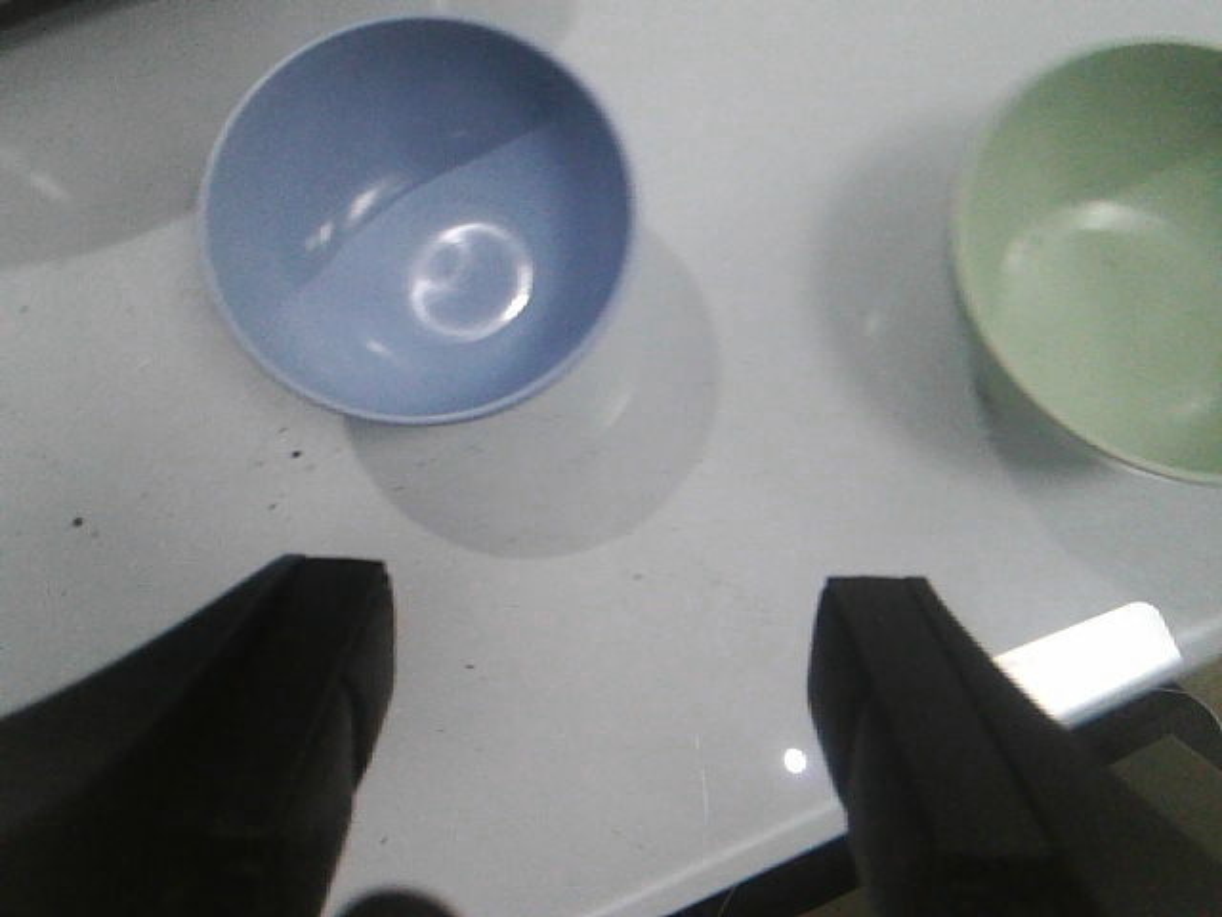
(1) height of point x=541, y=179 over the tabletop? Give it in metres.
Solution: approx. 0.016 metres
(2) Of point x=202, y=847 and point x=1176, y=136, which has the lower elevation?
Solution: point x=1176, y=136
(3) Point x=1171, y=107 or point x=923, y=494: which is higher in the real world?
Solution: point x=1171, y=107
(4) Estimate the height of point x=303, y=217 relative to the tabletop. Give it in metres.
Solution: approx. 0.024 metres
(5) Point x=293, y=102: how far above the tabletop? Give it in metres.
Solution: approx. 0.048 metres
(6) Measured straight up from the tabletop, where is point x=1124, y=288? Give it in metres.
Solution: approx. 0.000 metres
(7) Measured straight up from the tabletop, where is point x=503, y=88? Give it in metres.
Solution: approx. 0.035 metres
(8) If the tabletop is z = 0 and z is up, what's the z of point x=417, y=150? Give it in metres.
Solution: approx. 0.016 metres
